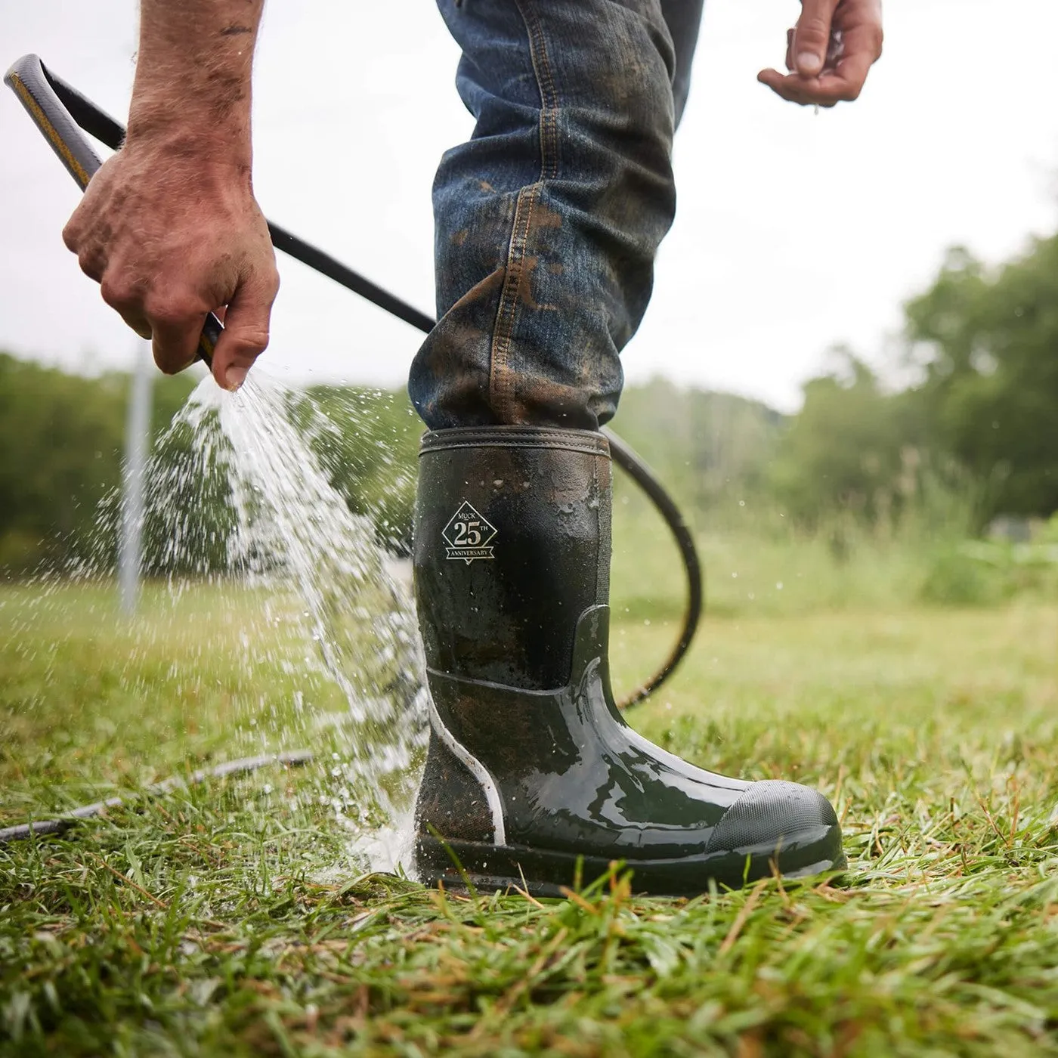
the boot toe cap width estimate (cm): 8
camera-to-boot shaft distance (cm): 105
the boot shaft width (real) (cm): 14
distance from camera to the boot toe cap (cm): 100
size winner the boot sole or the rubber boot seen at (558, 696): rubber boot
